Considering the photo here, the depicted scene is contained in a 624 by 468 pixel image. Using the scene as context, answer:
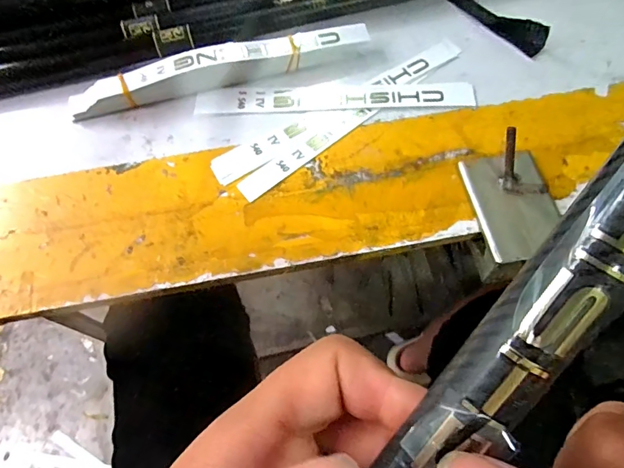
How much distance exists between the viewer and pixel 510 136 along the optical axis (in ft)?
1.002

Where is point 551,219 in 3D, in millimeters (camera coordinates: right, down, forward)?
(168, -10, 311)

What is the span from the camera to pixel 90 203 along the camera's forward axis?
334mm

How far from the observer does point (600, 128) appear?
34.7 centimetres

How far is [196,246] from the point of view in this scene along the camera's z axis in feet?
1.038

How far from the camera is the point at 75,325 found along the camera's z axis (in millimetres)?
547

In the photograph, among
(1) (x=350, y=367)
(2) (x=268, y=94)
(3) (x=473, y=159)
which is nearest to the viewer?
(1) (x=350, y=367)

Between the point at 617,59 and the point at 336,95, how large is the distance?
0.238m

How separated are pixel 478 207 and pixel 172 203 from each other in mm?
226

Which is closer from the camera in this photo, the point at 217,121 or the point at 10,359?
the point at 217,121

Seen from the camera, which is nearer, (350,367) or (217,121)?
(350,367)

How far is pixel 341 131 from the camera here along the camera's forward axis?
1.158ft

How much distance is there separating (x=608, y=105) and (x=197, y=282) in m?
0.348

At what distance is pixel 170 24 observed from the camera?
38.1cm

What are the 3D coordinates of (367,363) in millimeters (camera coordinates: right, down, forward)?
(16, 37, 125)

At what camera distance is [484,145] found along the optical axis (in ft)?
1.122

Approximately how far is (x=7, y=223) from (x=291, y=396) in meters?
0.310

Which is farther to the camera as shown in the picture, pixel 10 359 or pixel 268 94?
pixel 10 359

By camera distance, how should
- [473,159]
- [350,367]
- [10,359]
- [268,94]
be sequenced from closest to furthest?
1. [350,367]
2. [473,159]
3. [268,94]
4. [10,359]

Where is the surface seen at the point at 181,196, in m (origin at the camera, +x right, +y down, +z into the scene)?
(-0.101, -0.029, 0.334)

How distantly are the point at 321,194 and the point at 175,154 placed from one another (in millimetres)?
123

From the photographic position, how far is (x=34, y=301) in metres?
0.299

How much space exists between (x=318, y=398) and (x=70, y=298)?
0.807ft
